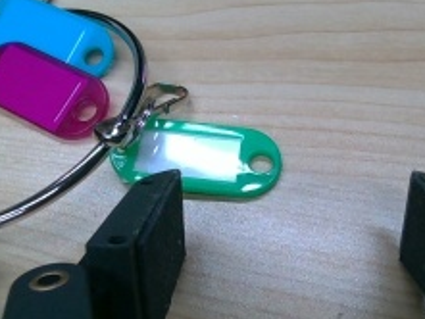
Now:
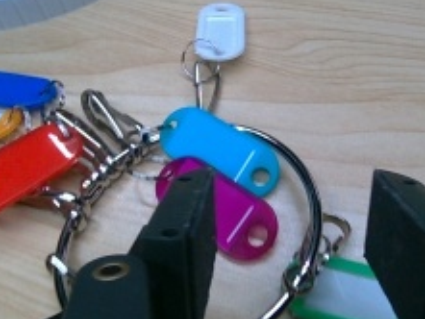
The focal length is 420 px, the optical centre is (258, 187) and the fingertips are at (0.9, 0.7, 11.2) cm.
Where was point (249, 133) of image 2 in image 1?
[82, 16]
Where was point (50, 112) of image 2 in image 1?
out of view
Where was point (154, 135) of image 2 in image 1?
out of view
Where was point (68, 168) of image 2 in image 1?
out of view
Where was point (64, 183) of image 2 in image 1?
out of view
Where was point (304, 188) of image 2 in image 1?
[136, 59]
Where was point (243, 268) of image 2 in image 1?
[70, 144]
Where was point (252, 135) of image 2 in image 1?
[83, 15]
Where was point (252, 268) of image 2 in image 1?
[83, 145]
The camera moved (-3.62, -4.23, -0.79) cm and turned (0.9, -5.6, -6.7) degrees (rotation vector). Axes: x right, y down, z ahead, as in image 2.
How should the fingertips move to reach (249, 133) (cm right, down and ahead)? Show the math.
Match in image 1: (82, 16)
Lens distortion: small
With the camera's turn undone = (82, 16) rotated by (-0.9, 5.6, 6.7) degrees = (149, 13)
Shift in y = 13 − 133 = -120 px
Pixels from centre = 13 − 187 = -174 px
Depth = (focal length × move down − pixels from centre × move ahead) ÷ shift = (420 × (-4.23) − (-174) × (-0.79)) ÷ (-120) = (-1776.6 − 137.46) ÷ (-120) = -1914.06 ÷ (-120) = 16.0 cm
Right of the camera = (x − centre x) × depth ÷ focal length = (249 − 258) × 16.0 ÷ 420 = -0.3 cm
Down from the camera = (y − centre y) × depth ÷ focal length = (133 − 187) × 16.0 ÷ 420 = -2.1 cm
Offset = (right, down, depth) − fingertips = (-0.3, -2.1, 16.0) − (0.9, 0.7, 11.2) = (-1.2, -2.8, 4.8) cm
Is that point where the fingertips would close? no
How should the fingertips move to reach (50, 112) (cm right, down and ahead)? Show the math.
Match in image 1: out of view, so can't triangulate
Depth by eye ≈ 16.2 cm
Right of the camera = (x − centre x) × depth ÷ focal length = (50 − 258) × 16.2 ÷ 420 = -8.0 cm
Down from the camera = (y − centre y) × depth ÷ focal length = (112 − 187) × 16.2 ÷ 420 = -2.9 cm
Offset = (right, down, depth) − fingertips = (-8.0, -2.9, 16.2) − (0.9, 0.7, 11.2) = (-8.9, -3.6, 5.0) cm
Is that point where the fingertips would close? no
